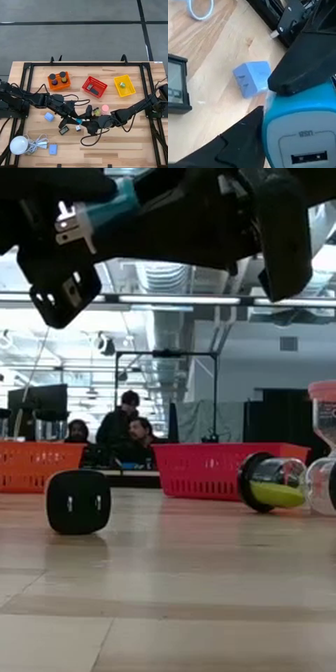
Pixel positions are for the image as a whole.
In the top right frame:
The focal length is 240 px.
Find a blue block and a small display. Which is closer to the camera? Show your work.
Blue block: at (252, 78), depth ~ 33.2 cm
Small display: at (168, 82), depth ~ 24.2 cm
Comparison: 24.2 < 33.2
Closer: small display
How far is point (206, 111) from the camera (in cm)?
27.8
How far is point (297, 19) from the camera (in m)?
0.556
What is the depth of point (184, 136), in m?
0.244
